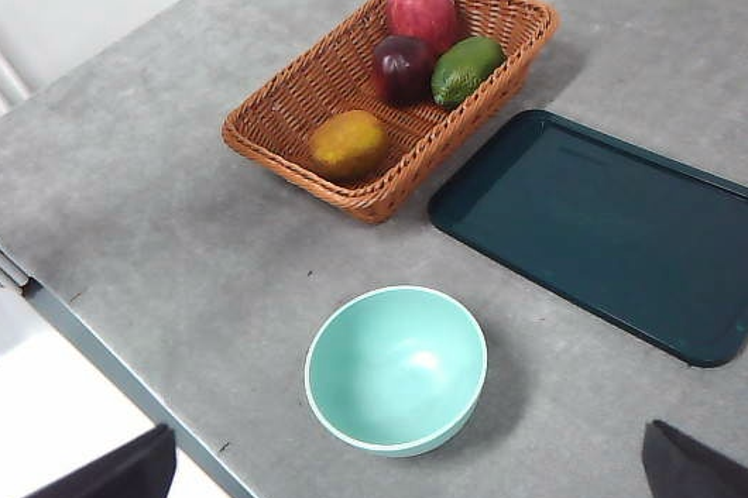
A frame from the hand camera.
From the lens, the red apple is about 60.3cm away.
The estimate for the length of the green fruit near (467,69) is 7.4cm.
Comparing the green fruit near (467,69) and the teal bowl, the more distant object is the green fruit.
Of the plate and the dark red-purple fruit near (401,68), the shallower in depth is the plate.
